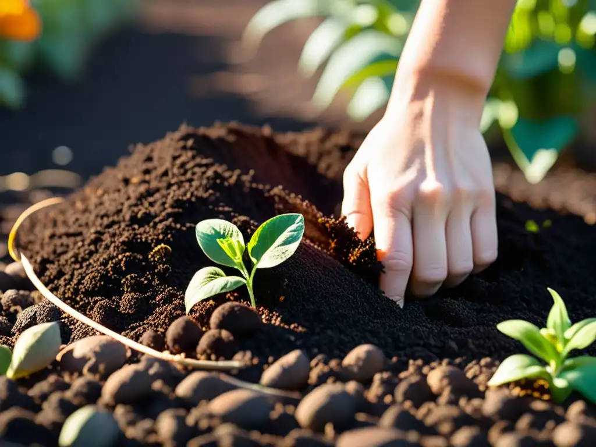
The distance from the green sprout at 233,252 to the green leaf at 353,62 is 0.610 m.
Based on the photo, the length of the green sprout at 233,252 is estimated at 0.074 m.
The span of the green leaf at 353,62 from edge to edge is 0.034 m.
